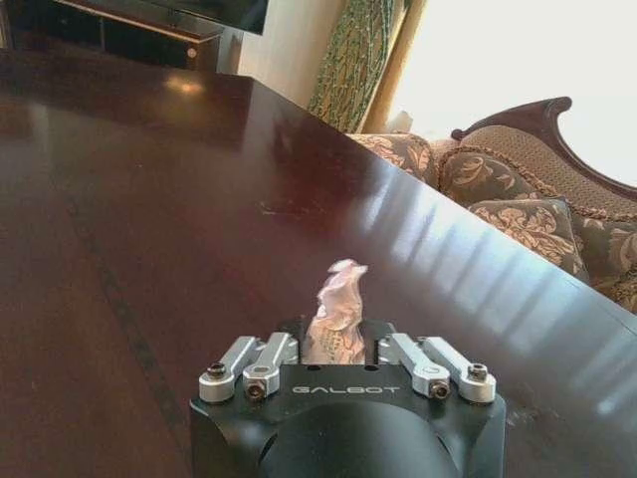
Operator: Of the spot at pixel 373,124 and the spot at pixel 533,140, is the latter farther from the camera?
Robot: No
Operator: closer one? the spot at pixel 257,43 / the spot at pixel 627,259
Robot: The spot at pixel 627,259
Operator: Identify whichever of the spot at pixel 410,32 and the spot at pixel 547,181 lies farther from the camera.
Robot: The spot at pixel 410,32
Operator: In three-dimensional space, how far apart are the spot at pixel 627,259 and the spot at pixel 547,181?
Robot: 0.35m
